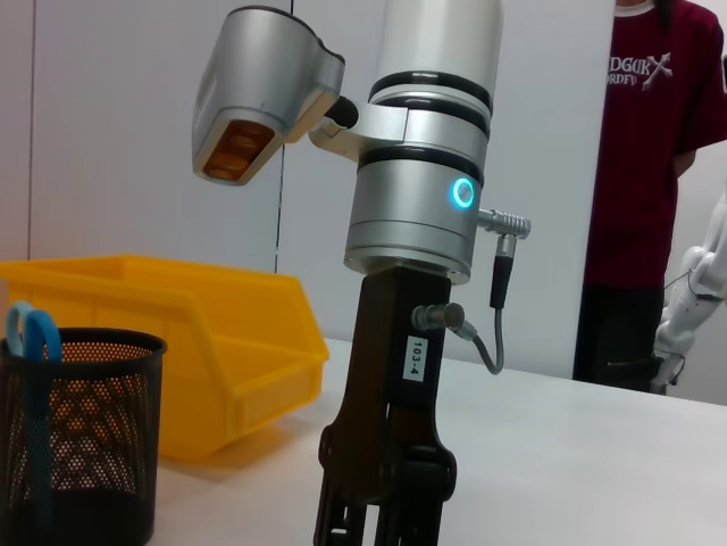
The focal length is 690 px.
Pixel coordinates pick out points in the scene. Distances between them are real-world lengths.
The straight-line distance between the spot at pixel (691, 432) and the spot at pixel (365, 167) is 47.6 centimeters.
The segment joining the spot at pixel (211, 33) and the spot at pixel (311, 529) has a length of 57.6 centimeters.
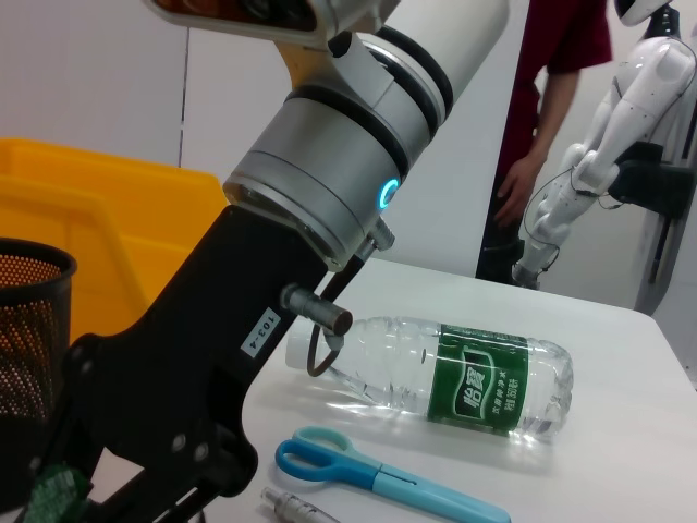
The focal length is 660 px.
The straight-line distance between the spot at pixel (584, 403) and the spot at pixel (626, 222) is 212.4 centimeters.
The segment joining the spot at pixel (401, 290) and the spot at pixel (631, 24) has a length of 164.4 centimeters.
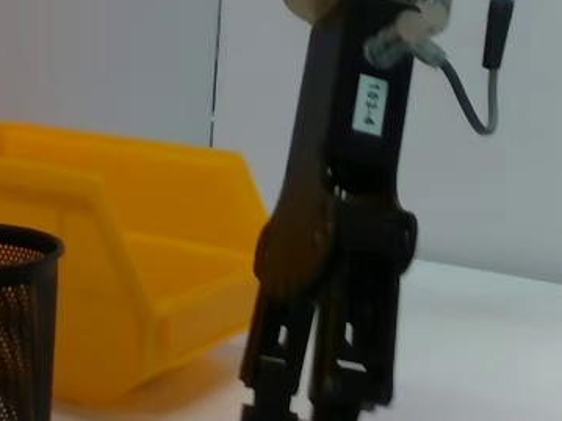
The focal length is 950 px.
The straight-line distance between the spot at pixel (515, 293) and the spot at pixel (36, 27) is 43.3 centimeters.
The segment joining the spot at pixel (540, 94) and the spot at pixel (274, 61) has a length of 25.7 centimeters.
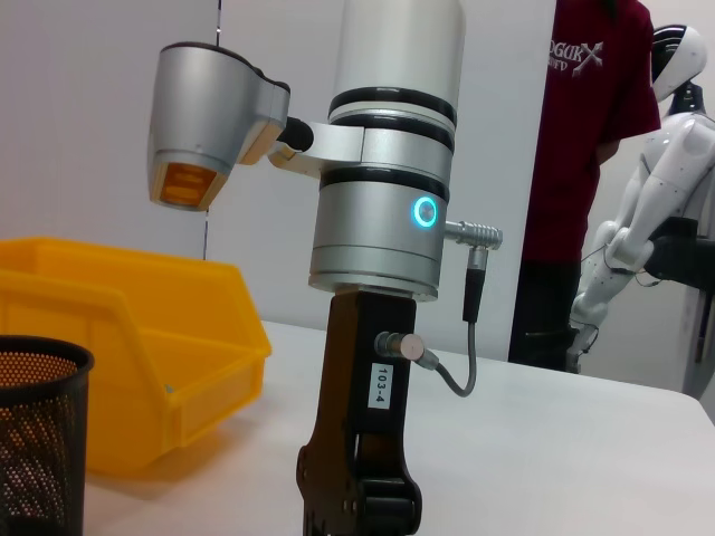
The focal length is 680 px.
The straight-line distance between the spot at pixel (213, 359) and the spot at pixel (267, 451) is 8.3 centimeters.
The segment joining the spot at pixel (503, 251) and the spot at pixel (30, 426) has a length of 62.3 centimeters.
